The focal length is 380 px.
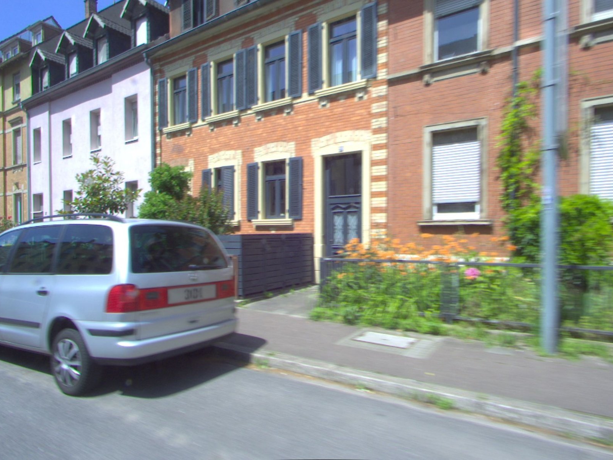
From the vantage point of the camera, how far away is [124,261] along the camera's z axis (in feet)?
11.8

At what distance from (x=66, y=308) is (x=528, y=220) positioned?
711cm

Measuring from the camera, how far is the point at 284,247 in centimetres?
892

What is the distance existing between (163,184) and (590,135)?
10.2m

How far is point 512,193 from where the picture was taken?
7.21m

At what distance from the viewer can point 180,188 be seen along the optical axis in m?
11.4

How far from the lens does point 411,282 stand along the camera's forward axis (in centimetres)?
596

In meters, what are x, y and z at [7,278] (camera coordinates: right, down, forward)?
(-3.39, 0.53, 4.41)

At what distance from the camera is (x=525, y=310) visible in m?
5.28

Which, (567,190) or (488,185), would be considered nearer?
(567,190)

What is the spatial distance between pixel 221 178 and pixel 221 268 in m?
8.30

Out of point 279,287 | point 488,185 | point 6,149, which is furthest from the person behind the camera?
point 6,149

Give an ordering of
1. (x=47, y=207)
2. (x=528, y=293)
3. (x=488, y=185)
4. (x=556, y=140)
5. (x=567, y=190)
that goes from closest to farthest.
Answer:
1. (x=556, y=140)
2. (x=528, y=293)
3. (x=567, y=190)
4. (x=488, y=185)
5. (x=47, y=207)

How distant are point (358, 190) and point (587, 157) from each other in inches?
240

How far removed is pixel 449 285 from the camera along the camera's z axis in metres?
5.72

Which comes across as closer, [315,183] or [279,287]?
[279,287]

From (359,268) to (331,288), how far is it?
0.72 metres

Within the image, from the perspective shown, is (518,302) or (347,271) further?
(347,271)

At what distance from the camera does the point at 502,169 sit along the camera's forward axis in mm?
7395

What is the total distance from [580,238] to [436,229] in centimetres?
267

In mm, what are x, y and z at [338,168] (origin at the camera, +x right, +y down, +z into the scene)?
(915, -1676, 10647)

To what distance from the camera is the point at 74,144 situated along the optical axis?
17558mm

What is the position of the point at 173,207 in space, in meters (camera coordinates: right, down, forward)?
(-3.11, -0.50, 9.00)
